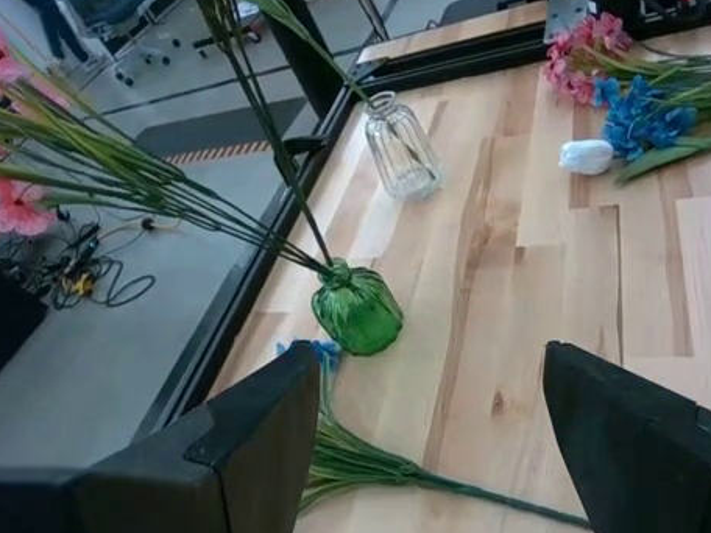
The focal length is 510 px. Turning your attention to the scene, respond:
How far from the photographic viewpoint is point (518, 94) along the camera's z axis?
611 mm

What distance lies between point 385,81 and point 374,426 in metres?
0.53

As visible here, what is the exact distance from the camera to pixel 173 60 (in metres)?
4.54

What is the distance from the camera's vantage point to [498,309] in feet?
1.36

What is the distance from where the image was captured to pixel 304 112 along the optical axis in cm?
287.9

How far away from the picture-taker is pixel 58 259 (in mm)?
2866

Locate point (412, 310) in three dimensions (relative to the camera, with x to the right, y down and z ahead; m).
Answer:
(0.052, 0.040, 0.453)

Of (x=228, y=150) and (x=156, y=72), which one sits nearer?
(x=228, y=150)

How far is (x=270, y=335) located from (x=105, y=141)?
250 millimetres

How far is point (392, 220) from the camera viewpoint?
55.0 cm

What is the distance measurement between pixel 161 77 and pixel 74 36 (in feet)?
3.79

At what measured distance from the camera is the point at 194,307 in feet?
6.93

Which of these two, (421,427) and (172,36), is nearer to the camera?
(421,427)

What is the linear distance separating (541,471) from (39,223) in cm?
33.9

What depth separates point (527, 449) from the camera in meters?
0.33

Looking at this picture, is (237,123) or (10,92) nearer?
(10,92)

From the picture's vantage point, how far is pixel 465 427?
0.36 metres

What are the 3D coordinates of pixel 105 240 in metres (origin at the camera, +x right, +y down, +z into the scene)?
(-1.353, -0.139, 2.824)

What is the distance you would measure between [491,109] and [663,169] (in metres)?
0.23

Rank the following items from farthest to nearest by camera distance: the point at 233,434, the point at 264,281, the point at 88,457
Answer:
1. the point at 88,457
2. the point at 264,281
3. the point at 233,434

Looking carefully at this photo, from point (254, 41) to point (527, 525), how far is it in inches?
168.54

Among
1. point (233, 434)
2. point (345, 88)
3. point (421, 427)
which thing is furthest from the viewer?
point (345, 88)

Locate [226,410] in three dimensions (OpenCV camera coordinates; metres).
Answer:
(-0.018, 0.021, 0.074)
